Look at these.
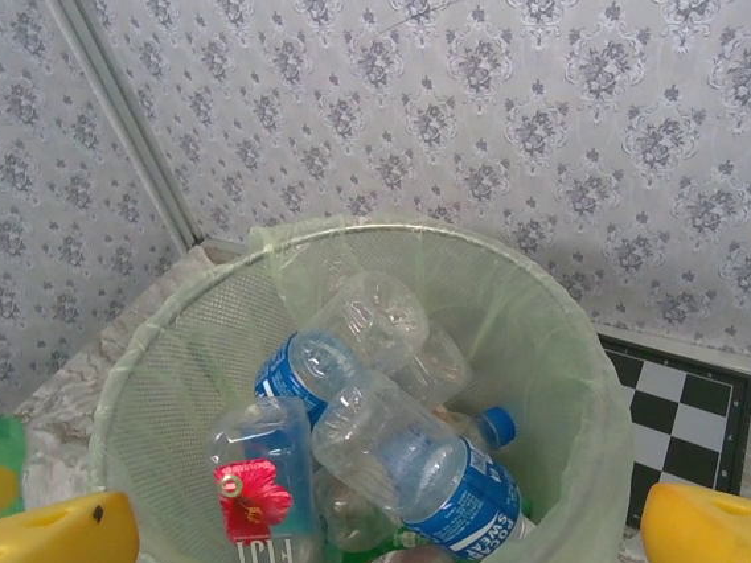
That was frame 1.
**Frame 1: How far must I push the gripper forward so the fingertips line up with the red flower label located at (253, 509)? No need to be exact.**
15 cm.

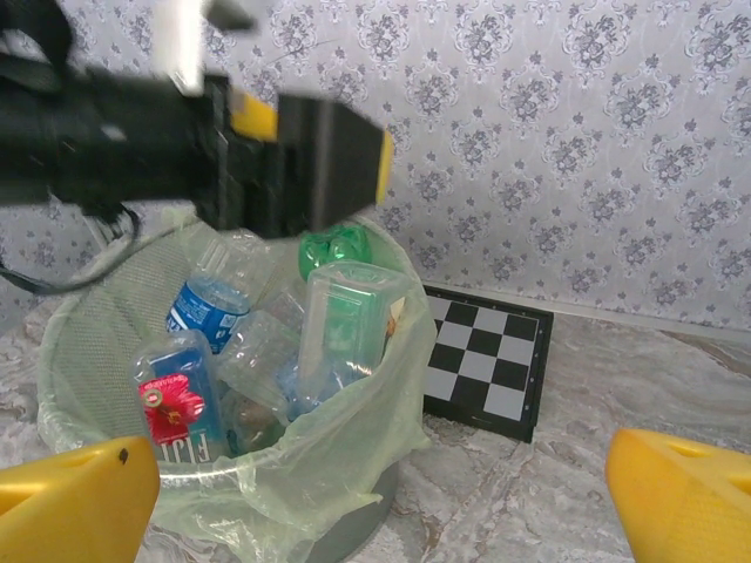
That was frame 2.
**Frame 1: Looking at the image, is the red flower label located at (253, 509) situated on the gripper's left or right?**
Left.

